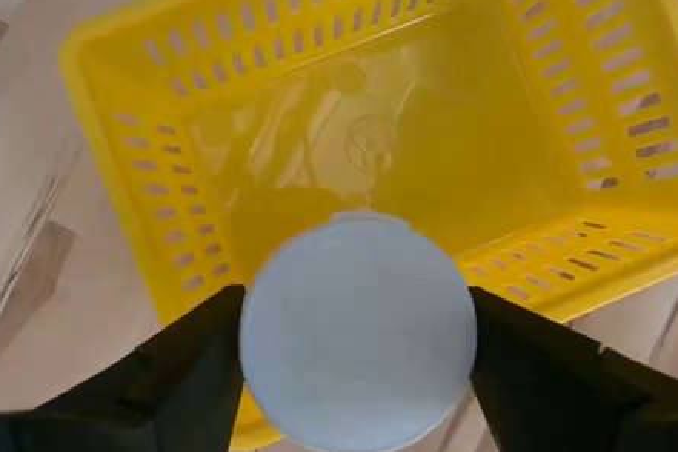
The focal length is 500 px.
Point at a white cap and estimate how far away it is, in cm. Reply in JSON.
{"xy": [357, 326], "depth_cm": 8.8}
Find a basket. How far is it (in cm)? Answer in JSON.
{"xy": [449, 85], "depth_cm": 18.1}
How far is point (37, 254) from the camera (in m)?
0.177
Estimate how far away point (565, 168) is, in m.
0.177
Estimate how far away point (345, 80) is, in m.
0.179
